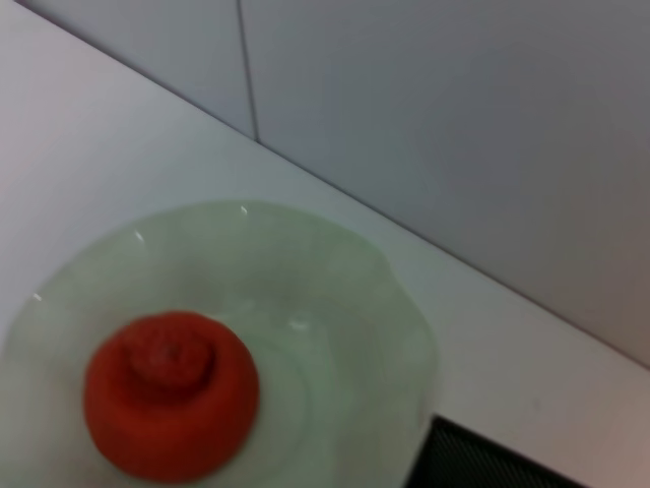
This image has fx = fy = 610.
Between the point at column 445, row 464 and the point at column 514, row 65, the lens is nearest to the point at column 445, row 464.
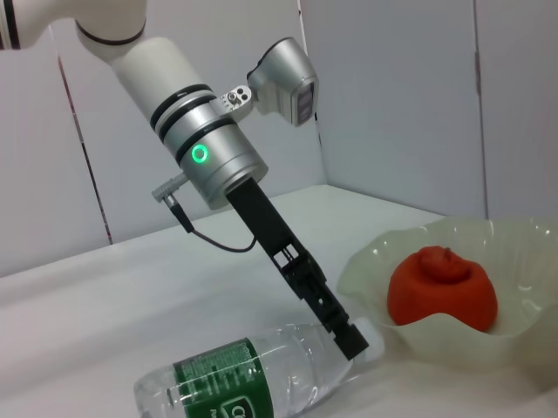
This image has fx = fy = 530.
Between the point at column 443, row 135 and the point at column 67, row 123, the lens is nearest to the point at column 443, row 135.
